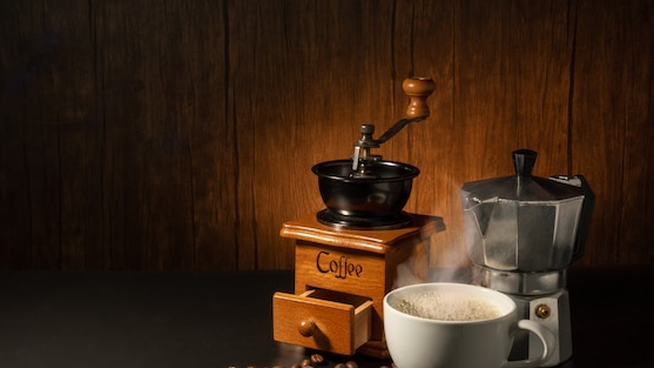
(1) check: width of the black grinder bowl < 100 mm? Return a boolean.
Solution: True
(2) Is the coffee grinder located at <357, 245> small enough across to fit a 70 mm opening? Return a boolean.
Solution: False
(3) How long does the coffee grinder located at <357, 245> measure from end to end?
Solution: Approximately 222 mm.
